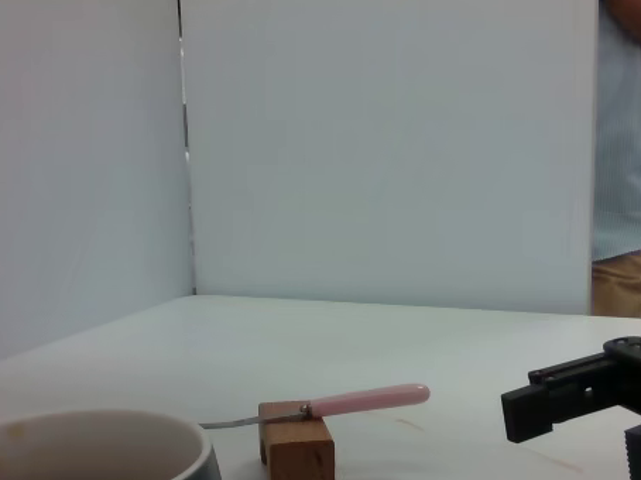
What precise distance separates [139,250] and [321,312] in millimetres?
195

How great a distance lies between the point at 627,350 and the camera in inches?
13.72

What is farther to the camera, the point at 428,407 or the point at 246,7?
the point at 246,7

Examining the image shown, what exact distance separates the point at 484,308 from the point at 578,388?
468mm

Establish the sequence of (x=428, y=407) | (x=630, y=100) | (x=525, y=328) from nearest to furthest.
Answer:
(x=428, y=407) → (x=525, y=328) → (x=630, y=100)

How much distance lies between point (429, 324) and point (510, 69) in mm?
235

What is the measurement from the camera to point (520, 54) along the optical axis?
0.77m

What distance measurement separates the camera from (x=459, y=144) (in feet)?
2.64

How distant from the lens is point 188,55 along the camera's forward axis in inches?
36.17

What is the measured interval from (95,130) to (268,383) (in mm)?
329

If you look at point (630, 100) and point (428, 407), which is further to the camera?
point (630, 100)

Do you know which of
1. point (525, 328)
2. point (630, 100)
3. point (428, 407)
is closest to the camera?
point (428, 407)

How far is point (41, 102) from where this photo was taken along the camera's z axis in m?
0.72

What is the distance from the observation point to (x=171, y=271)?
0.91 meters

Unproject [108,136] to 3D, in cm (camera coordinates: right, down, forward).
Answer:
(-19.9, -9.8, 80.4)

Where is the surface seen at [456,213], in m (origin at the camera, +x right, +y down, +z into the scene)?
(0.127, -0.024, 0.814)

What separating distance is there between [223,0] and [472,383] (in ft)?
1.67

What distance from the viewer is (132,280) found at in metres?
0.84

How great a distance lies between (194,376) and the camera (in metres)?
0.61

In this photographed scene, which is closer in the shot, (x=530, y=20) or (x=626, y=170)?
(x=530, y=20)

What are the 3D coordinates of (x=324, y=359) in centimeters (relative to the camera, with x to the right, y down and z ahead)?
(0.3, 9.0, 64.8)

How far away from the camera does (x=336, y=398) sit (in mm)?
426

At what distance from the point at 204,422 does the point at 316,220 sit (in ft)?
1.29
